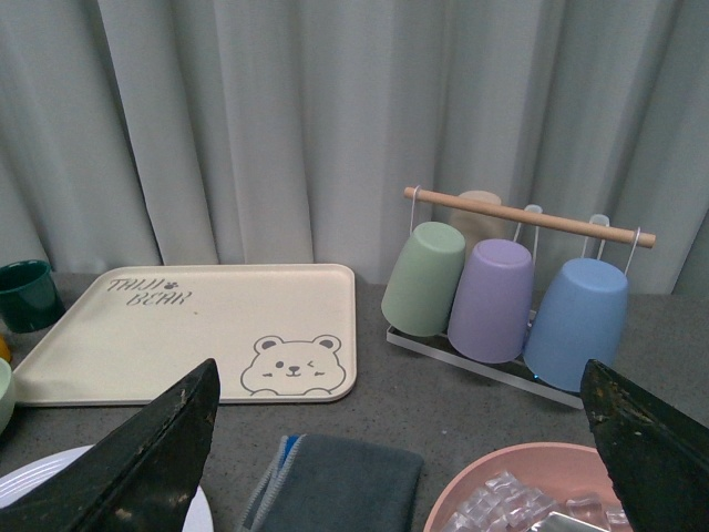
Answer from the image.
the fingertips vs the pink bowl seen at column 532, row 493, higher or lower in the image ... higher
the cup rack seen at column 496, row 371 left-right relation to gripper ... right
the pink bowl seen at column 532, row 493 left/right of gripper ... right
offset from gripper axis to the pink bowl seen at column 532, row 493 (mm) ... 111 to the right / 208 down
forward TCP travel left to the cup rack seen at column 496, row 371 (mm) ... 285
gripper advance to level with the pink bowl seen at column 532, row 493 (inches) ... 4.1
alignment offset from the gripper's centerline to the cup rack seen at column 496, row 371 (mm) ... 145 to the right / 265 down
